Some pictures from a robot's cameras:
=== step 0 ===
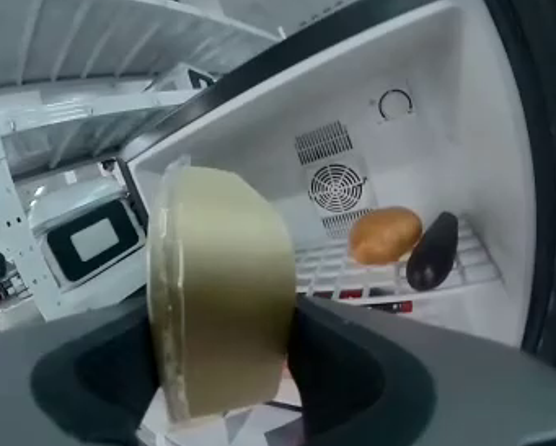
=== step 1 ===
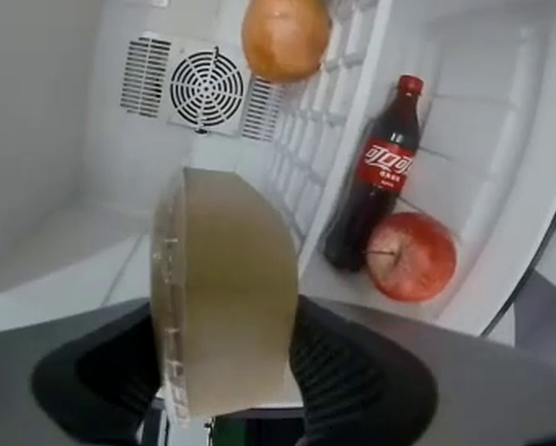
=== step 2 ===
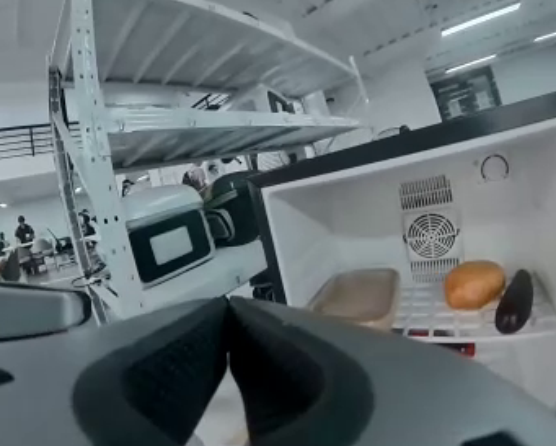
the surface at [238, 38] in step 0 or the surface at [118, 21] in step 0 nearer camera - The surface at [118, 21] in step 0.
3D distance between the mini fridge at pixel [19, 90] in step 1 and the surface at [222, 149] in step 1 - 0.21 metres.
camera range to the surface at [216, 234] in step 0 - 0.08 metres.
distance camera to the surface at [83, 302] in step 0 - 0.41 metres.
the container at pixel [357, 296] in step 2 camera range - 0.38 metres.
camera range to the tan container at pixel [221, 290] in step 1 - 0.07 metres.
